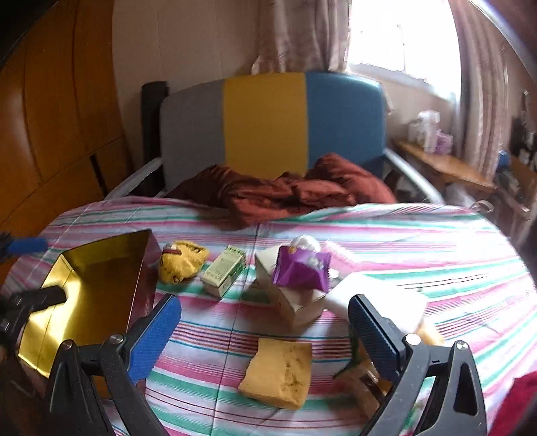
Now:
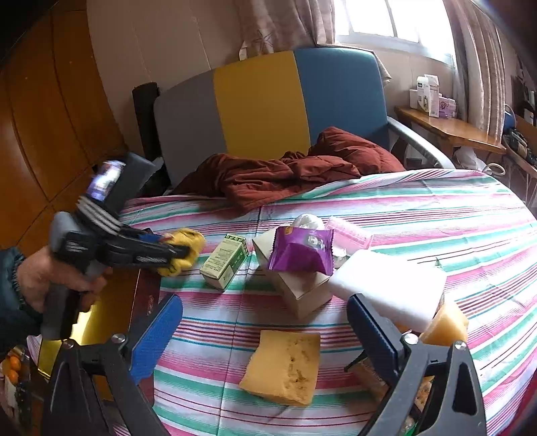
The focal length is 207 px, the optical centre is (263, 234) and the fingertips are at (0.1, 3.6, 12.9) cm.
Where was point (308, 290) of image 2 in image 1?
[305, 305]
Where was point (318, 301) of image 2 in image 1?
[311, 315]
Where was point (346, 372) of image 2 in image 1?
[334, 380]
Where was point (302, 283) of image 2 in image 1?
[300, 298]
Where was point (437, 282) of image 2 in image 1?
[421, 304]
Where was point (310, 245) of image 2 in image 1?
[311, 265]
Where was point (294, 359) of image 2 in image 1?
[289, 365]
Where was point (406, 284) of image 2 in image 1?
[393, 305]
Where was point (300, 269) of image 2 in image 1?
[300, 285]
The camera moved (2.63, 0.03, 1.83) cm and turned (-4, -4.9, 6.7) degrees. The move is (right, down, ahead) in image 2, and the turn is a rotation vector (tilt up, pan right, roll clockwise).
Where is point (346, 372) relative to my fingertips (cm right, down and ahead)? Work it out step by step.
Match in image 1: (334, 380)
Lens distortion: too large to triangulate
Depth by eye ≈ 15.3 cm
Right of the camera ≈ 7.9 cm
Down from the camera ≈ 13.3 cm
Offset = (right, down, depth) - fingertips = (7.9, 13.3, 15.3) - (0.1, 3.6, 12.9) = (7.8, 9.7, 2.4) cm
Is that point where the fingertips would close? no
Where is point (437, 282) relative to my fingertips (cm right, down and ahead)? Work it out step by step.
Match in image 1: (421, 304)
Lens distortion: too large to triangulate
Depth by eye ≈ 11.1 cm
Right of the camera ≈ 13.1 cm
Down from the camera ≈ 3.7 cm
Offset = (right, down, depth) - fingertips = (13.1, 3.7, 11.1) - (0.1, 3.6, 12.9) = (13.0, 0.1, -1.8) cm
Is that point where the fingertips would close? no
